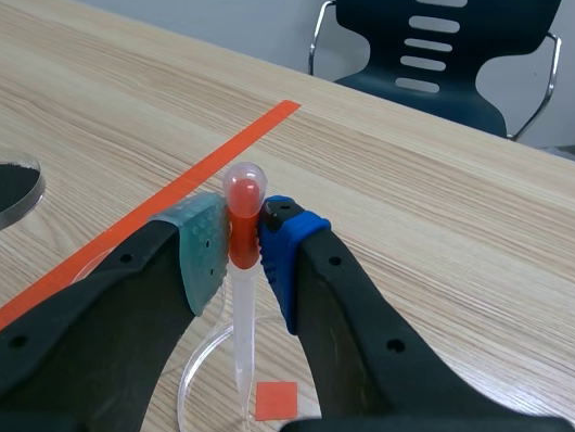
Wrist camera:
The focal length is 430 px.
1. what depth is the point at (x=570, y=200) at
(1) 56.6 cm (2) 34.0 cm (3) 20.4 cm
(2) 34.0 cm
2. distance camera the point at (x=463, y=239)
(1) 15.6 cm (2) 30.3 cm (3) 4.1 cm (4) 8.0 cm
(2) 30.3 cm
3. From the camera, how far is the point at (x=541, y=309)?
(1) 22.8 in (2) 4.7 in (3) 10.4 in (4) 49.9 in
(3) 10.4 in
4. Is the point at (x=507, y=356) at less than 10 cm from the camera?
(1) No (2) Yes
(1) No
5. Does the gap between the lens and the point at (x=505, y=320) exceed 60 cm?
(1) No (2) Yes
(1) No
